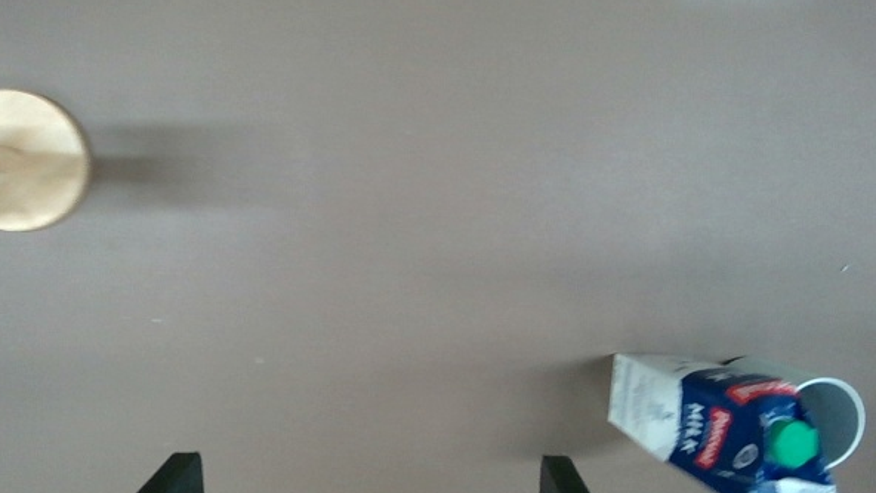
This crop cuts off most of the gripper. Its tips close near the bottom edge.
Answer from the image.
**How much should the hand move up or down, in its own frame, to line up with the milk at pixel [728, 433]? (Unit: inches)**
down 3.1 in

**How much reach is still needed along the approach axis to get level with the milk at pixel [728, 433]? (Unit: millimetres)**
254 mm

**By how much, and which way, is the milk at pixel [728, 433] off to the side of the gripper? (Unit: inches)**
right 9.8 in

